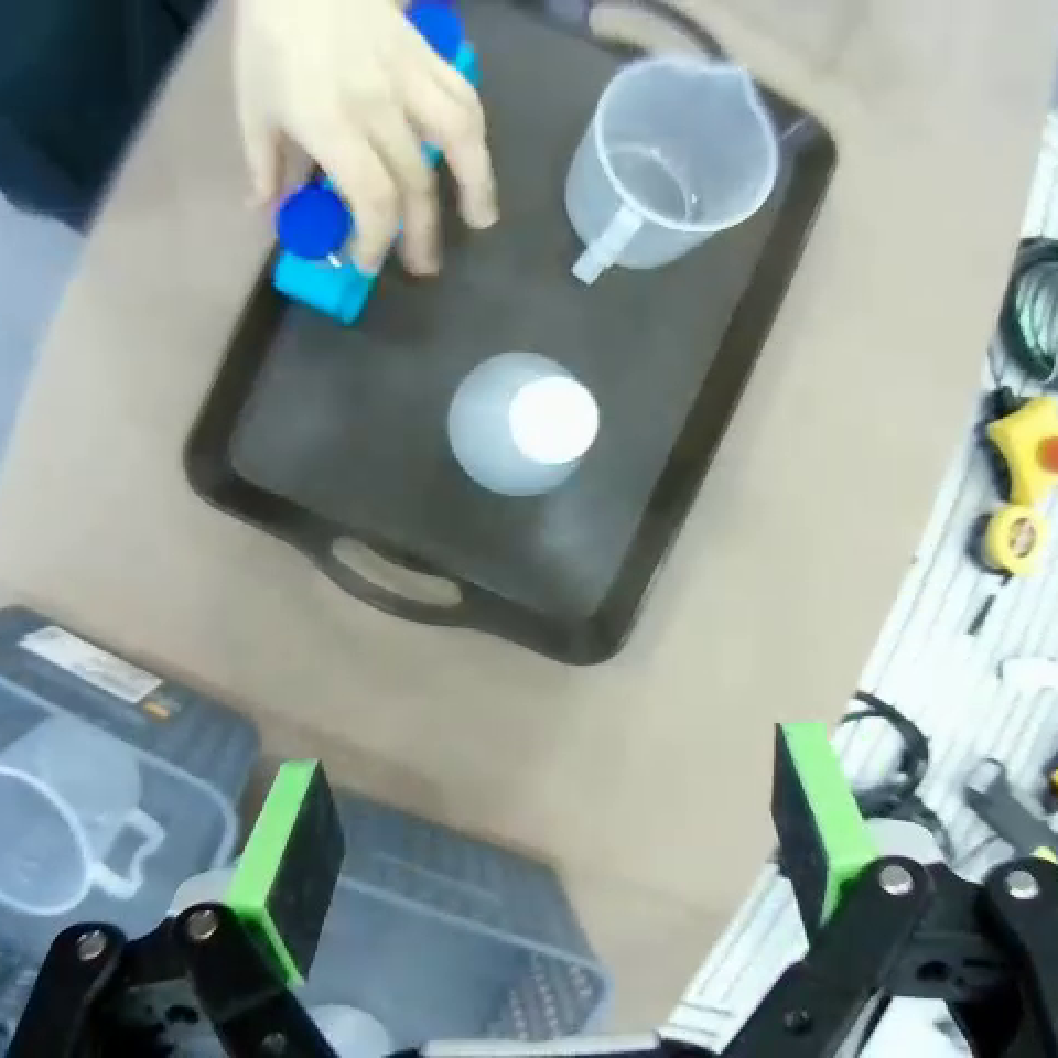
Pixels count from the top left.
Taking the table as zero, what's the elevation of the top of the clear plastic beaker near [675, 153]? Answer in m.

0.120 meters

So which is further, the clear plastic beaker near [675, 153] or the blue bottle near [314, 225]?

the clear plastic beaker

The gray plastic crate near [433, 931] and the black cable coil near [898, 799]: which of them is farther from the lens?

the black cable coil

